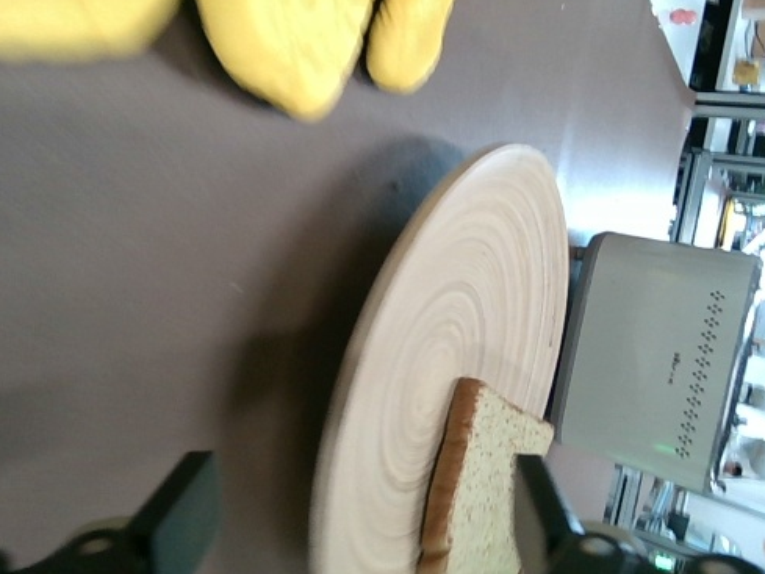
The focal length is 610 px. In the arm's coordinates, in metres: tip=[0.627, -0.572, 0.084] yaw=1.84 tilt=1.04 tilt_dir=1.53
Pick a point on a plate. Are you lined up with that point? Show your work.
Plate: at (445, 307)
Where the gripper would land, going straight down: (163, 410)
Gap right in the picture ≈ 0.149 m
Gap up in the picture ≈ -0.013 m, ignoring height (the point only appears above the landing spot because of the viewpoint)
Picture right, in the arm's axes = (cos(yaw), sin(yaw)) = (cos(1.84), sin(1.84)) = (-0.266, 0.964)
Picture up, in the arm's axes = (-sin(yaw), cos(yaw)) = (-0.964, -0.266)
Move = gap right × picture right + gap up × picture up = 0.149 × (-0.266, 0.964) + (-0.013) × (-0.964, -0.266) = (-0.027, 0.147) m
New position = tip + move = (0.627, -0.572) + (-0.027, 0.147) = (0.600, -0.425) m
Distance to move = √((-0.027)² + 0.147²) = 0.149 m
Lined up (within 0.02 m)? 0.149 ≥ 0.02, so no
